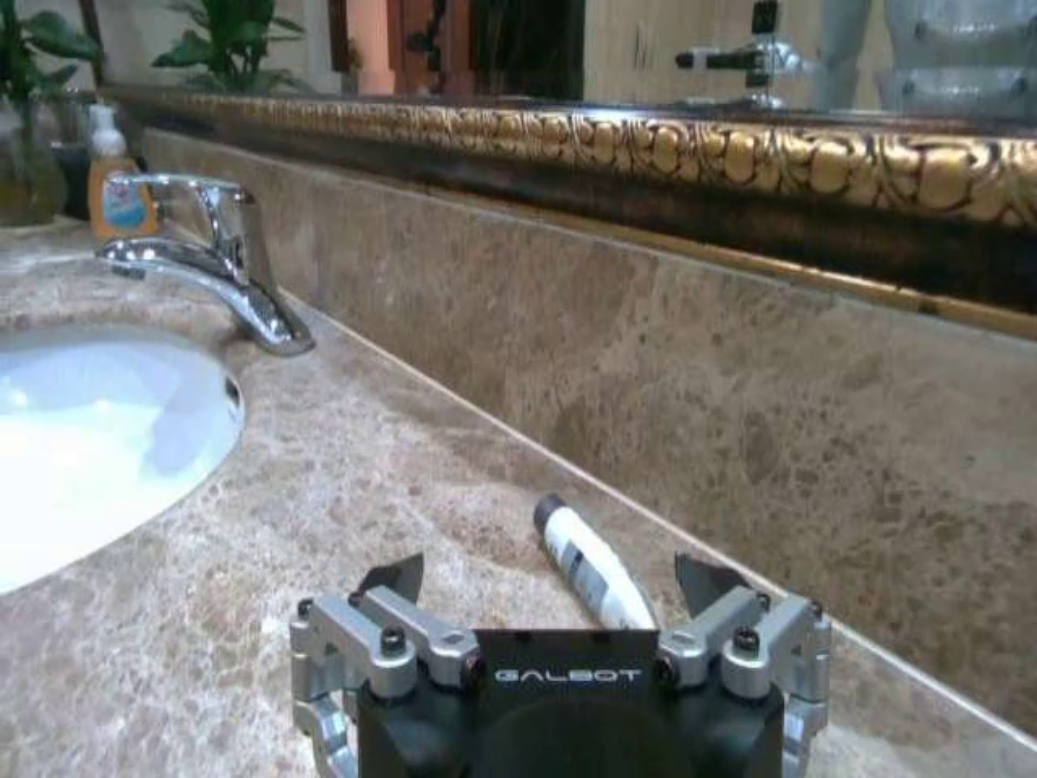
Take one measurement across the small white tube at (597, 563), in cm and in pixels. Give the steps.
Physical span ~ 2.6 cm
Edge pixels: (572, 584), (613, 552)
Span in pixels = sqrt((613 - 572)**2 + (584 - 552)**2) = 52 px
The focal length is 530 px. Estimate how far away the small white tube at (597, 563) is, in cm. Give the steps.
Distance from the camera = focal length * physical span / span in pixels = 530 * 2.6 / 52 = 26.5 cm
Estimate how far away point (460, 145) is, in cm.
38.4
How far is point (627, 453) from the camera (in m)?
0.34
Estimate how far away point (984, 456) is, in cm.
21.5
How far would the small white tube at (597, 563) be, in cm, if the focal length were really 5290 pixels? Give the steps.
Distance from the camera = focal length * physical span / span in pixels = 5290 * 2.6 / 52 = 264.5 cm
